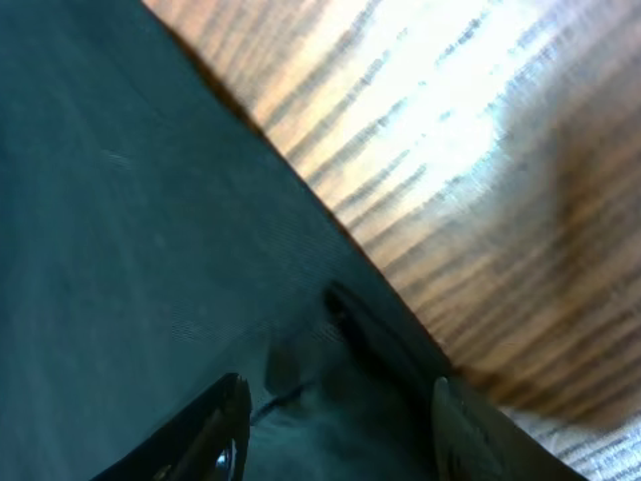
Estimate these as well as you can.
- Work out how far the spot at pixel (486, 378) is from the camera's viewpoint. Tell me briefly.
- 95 millimeters from the camera.
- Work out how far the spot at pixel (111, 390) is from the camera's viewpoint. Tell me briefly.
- 165 millimeters from the camera.
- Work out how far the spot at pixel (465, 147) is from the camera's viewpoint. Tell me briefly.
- 86 millimeters from the camera.
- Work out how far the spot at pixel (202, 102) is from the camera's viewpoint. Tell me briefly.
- 113 millimeters from the camera.
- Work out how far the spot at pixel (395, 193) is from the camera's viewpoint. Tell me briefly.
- 95 millimeters from the camera.
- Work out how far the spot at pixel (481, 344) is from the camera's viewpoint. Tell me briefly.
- 94 millimeters from the camera.
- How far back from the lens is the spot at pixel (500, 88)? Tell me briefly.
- Roughly 80 millimeters from the viewpoint.
